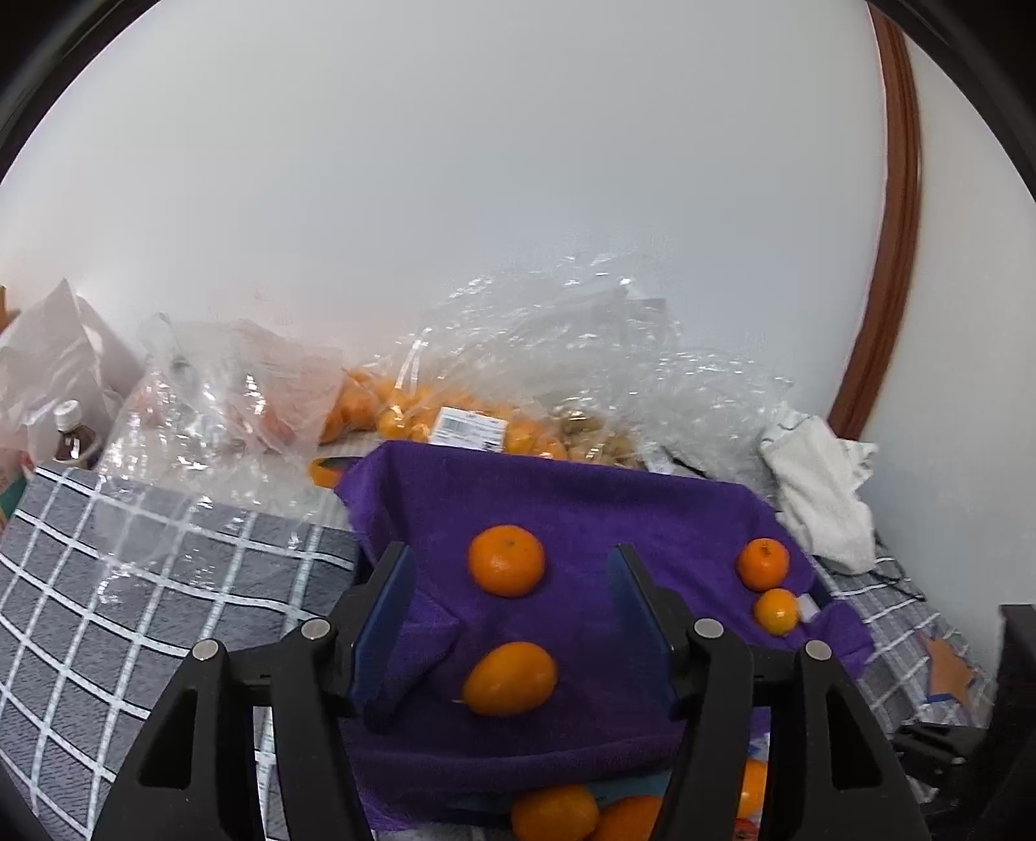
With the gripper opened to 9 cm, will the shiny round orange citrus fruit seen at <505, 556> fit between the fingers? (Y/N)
Y
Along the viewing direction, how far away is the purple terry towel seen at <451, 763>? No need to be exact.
About 10 cm
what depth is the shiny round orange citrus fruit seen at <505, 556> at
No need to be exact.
About 20 cm
